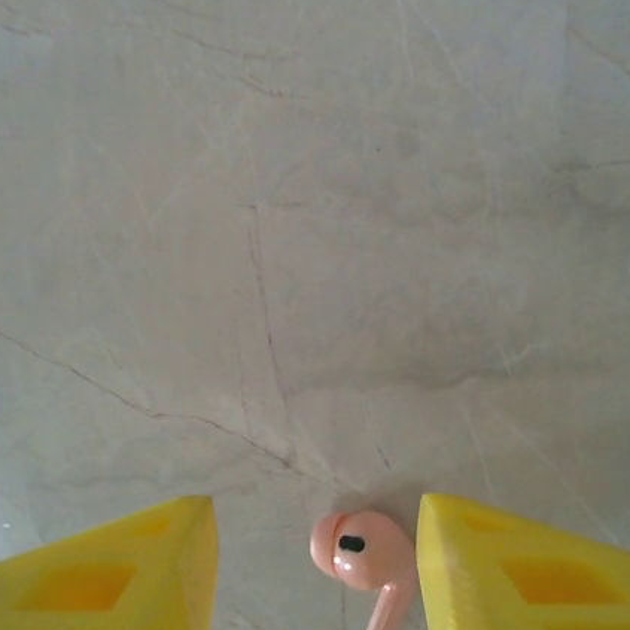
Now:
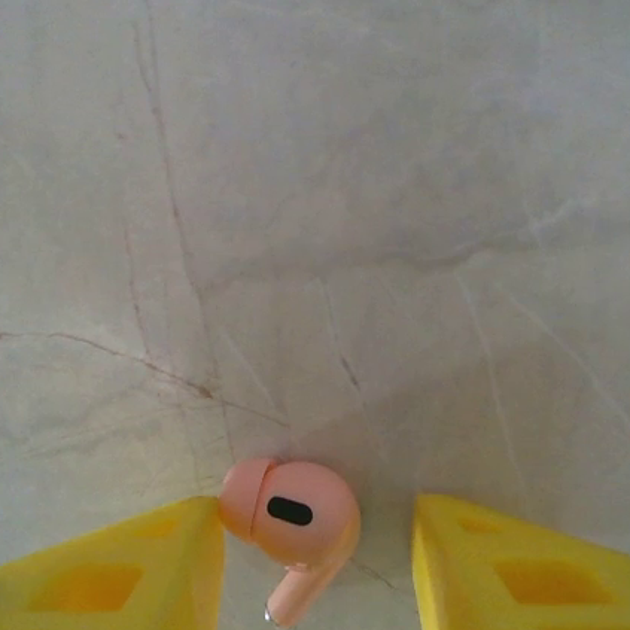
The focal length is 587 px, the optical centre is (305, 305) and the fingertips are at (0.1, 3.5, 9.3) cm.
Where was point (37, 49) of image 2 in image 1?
[192, 240]
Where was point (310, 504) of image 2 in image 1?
[365, 537]
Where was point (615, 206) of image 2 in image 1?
[563, 349]
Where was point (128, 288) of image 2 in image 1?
[239, 389]
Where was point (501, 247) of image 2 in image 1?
[484, 375]
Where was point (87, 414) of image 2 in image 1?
[209, 473]
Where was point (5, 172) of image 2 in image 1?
[169, 311]
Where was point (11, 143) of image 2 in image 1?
[173, 294]
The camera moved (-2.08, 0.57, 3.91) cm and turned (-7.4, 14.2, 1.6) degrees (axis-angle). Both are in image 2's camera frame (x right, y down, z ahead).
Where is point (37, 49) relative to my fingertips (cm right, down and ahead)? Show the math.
Match in image 1: (192, 240)
Lens distortion: small
With the camera's turn undone = (192, 240) rotated by (7.4, -14.2, -1.6) degrees = (22, 158)
Parallax in y = 158 - 49 = 109 px
Pixels from centre = 158 - 305 = -147 px
Depth = (focal length * move down - pixels from centre * move ahead) / parallax = (587 * 0.57 - (-147) * 3.91) / 109 = (334.59 - (-574.77)) / 109 = 909.36 / 109 = 8.3 cm
Right of the camera = (x - centre x) * depth / focal length = (37 - 305) * 8.3 / 587 = -3.8 cm
Down from the camera = (y - centre y) * depth / focal length = (49 - 305) * 8.3 / 587 = -3.6 cm
Offset = (right, down, depth) - fingertips = (-3.8, -3.6, 8.3) - (0.1, 3.5, 9.3) = (-3.9, -7.1, -1.0) cm
Is that point where the fingertips would close? no
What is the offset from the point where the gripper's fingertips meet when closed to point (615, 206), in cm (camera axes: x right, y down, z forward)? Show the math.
Match in image 1: (563, 349)
Lens distortion: small
With the camera's turn undone = (563, 349) rotated by (7.4, -14.2, -1.6) degrees = (403, 268)
Parallax in x = 403 - 615 = -212 px
Pixels from centre = 403 - 305 = 98 px
Depth = (focal length * move right - pixels from centre * move ahead) / parallax = (587 * (-2.08) - 98 * 3.91) / (-212) = (-1220.96 - 383.18) / (-212) = -1604.14 / (-212) = 7.6 cm
Right of the camera = (x - centre x) * depth / focal length = (615 - 305) * 7.6 / 587 = 4.0 cm
Down from the camera = (y - centre y) * depth / focal length = (206 - 305) * 7.6 / 587 = -1.3 cm
Offset = (right, down, depth) - fingertips = (4.0, -1.3, 7.6) - (0.1, 3.5, 9.3) = (3.9, -4.8, -1.7) cm
Is that point where the fingertips would close? no
